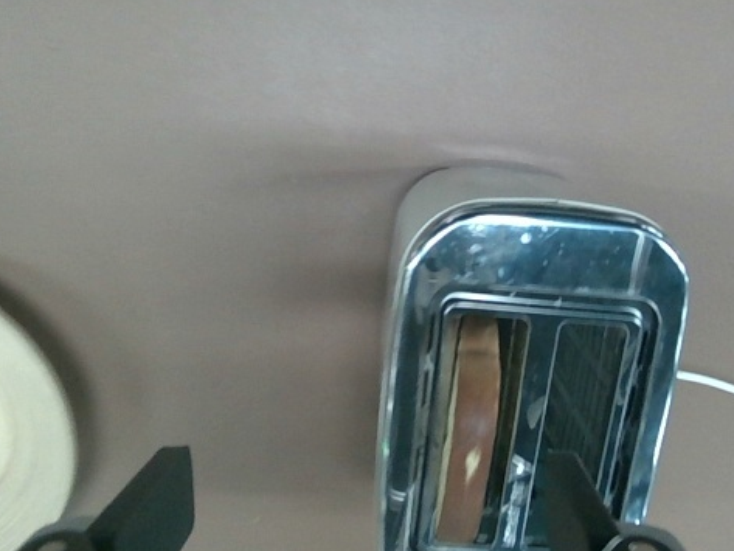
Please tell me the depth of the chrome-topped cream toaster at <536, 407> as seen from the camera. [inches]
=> 13 inches
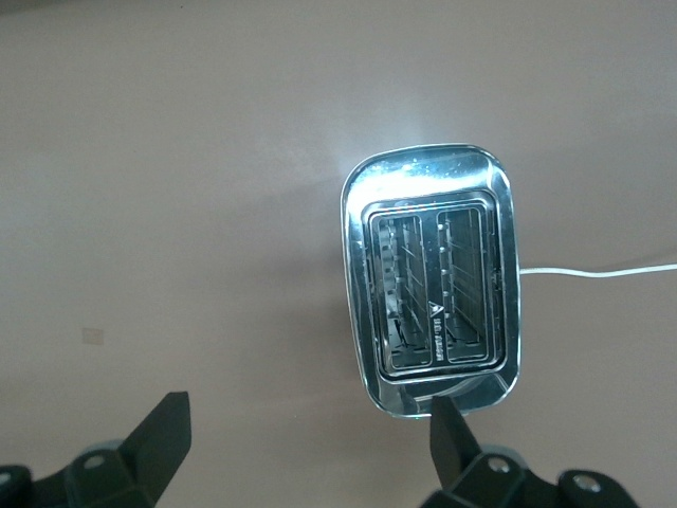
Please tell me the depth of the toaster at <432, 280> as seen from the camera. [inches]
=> 15 inches
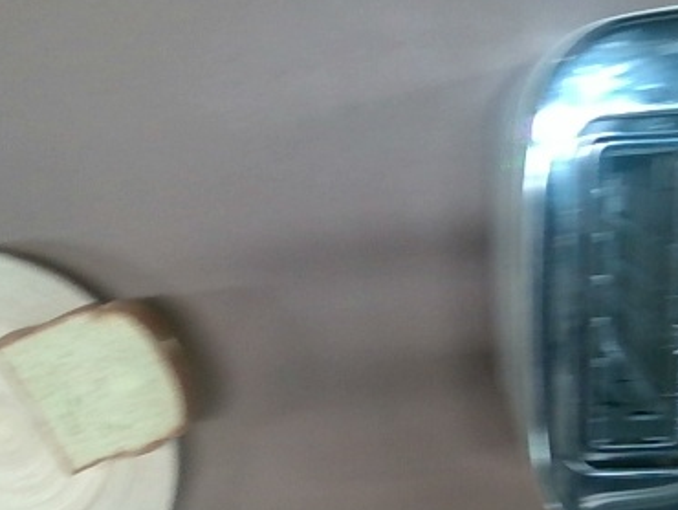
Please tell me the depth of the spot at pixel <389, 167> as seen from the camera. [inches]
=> 20 inches
